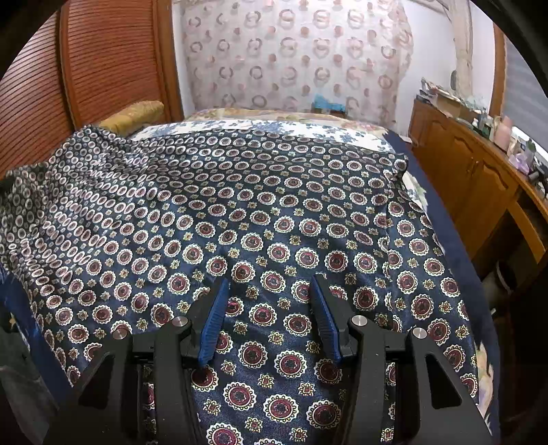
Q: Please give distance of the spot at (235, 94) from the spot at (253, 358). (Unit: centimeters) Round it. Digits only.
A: 229
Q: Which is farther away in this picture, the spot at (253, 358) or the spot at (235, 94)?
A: spot at (235, 94)
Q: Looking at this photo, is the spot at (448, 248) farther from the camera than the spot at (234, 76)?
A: no
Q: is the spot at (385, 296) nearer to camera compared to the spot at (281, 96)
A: yes
